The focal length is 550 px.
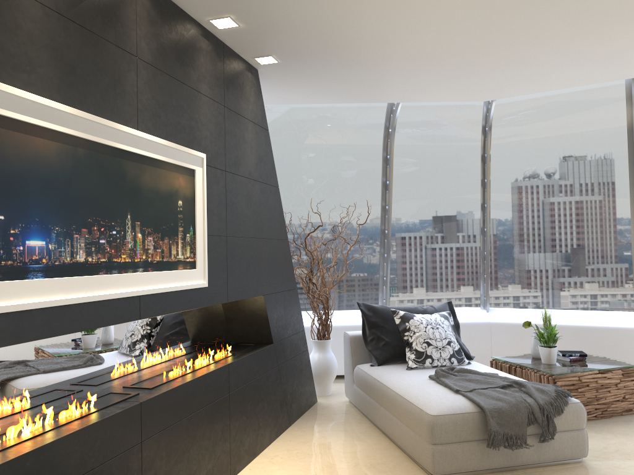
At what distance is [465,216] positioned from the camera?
6.68 m

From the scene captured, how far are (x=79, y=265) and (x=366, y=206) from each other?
4614 millimetres

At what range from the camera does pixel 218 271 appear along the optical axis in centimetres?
350

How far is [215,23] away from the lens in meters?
3.38

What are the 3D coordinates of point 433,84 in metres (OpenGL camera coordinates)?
(1.00, 1.31, -4.71)

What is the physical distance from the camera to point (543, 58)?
163 inches

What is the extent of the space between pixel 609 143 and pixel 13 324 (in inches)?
231

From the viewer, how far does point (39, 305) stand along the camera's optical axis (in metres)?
2.06

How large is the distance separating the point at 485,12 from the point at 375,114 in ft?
9.49

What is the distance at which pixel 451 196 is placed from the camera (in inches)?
260

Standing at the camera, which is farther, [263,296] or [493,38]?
[263,296]

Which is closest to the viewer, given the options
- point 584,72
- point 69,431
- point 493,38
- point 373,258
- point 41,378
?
point 69,431

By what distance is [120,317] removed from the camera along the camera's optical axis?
2550 millimetres

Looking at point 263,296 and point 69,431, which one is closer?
point 69,431

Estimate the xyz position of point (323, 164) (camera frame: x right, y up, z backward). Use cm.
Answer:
(8, 85, -644)

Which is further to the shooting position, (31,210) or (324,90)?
(324,90)

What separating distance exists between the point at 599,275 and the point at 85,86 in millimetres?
5835

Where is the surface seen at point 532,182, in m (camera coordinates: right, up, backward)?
(2.48, 0.63, -6.33)

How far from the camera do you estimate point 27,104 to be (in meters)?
2.04

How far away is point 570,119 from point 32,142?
5501 millimetres

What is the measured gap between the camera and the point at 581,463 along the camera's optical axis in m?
3.74

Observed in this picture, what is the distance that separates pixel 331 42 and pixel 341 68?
21.0 inches

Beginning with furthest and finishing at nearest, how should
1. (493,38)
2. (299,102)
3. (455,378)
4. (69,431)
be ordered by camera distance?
1. (299,102)
2. (455,378)
3. (493,38)
4. (69,431)
